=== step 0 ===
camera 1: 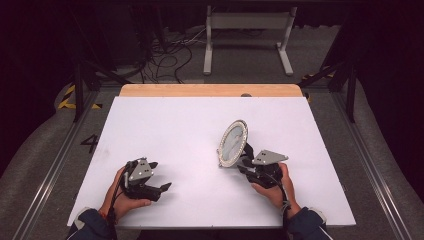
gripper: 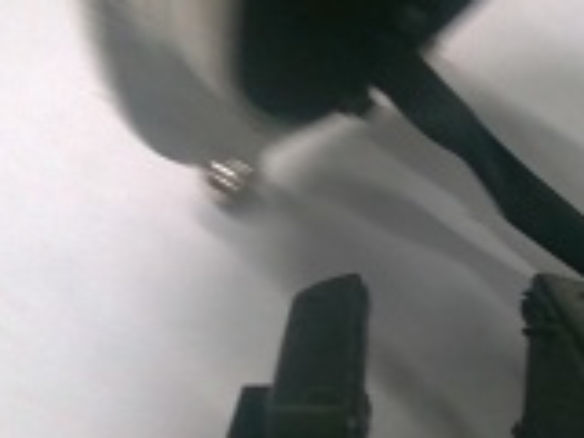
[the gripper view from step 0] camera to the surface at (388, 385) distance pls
It's 0.135 metres away.

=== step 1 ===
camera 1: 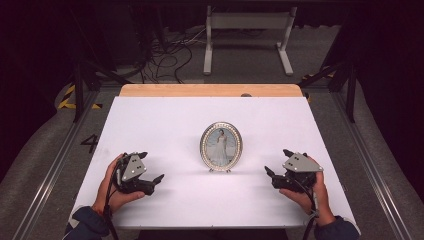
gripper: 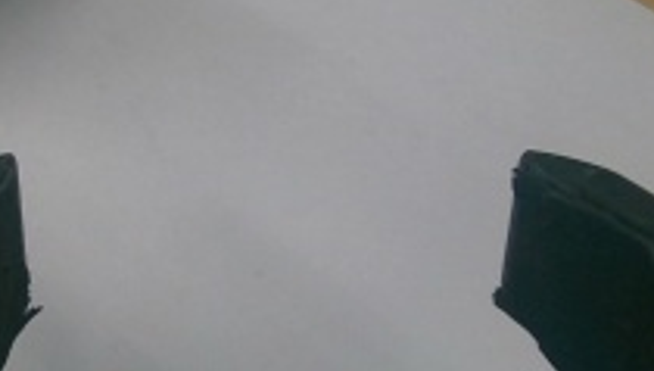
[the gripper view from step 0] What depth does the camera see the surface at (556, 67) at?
That's 0.188 metres.

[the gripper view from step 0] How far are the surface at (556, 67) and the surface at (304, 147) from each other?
Just about 0.065 metres.

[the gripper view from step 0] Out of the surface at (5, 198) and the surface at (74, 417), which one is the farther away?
Farther: the surface at (5, 198)

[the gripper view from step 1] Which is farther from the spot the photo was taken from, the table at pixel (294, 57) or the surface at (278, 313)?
The table at pixel (294, 57) lies farther out.

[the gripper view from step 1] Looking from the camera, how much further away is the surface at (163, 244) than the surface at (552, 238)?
Around 0.084 metres, I think.

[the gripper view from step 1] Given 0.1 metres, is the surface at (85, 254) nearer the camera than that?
No

